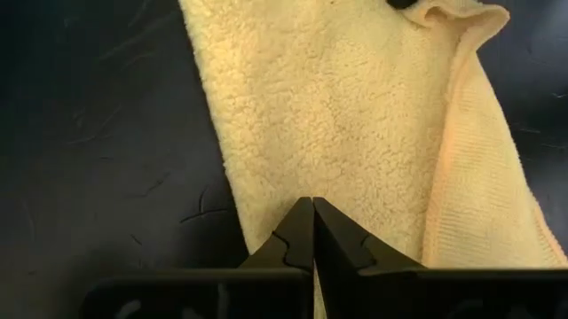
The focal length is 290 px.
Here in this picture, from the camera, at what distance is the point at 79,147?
0.341 ft

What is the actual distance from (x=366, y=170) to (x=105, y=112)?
105mm

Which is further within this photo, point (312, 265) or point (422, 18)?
point (422, 18)

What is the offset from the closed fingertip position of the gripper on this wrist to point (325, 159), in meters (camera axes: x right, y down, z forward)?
(0.006, -0.020, 0.007)

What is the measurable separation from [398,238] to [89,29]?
0.500 ft

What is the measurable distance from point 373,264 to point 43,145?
0.381 ft

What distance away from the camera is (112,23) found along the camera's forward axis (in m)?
0.117

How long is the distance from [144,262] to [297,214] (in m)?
0.058

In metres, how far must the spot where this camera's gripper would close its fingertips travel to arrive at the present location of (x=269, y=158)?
0.027

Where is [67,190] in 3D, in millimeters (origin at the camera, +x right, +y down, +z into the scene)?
(-77, 10, 100)

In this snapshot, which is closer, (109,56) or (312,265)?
(312,265)

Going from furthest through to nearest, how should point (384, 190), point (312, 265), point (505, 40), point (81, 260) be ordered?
point (505, 40) > point (384, 190) > point (81, 260) > point (312, 265)

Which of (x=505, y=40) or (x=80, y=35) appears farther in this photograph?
(x=505, y=40)

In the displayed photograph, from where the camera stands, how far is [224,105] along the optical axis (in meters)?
0.111

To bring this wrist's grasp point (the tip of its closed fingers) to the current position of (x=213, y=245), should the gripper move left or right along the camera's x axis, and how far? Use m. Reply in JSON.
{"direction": "left", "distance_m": 0.037}

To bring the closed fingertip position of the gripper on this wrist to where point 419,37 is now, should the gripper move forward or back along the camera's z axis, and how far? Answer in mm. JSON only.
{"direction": "forward", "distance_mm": 27}

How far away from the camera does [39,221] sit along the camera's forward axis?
3.79 inches

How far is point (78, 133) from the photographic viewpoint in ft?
0.345

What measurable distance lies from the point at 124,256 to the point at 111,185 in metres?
0.026

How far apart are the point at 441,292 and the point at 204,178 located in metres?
0.091

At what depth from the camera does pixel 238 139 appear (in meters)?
0.110

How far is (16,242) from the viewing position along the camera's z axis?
0.094m

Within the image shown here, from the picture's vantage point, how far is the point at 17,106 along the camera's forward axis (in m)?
0.102

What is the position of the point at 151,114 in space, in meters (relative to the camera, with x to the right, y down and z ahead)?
(-0.053, -0.019, 0.112)

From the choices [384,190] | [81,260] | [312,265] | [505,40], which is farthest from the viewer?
[505,40]

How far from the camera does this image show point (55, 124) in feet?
0.341

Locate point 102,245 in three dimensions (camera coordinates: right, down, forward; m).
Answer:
(-0.064, 0.029, 0.098)
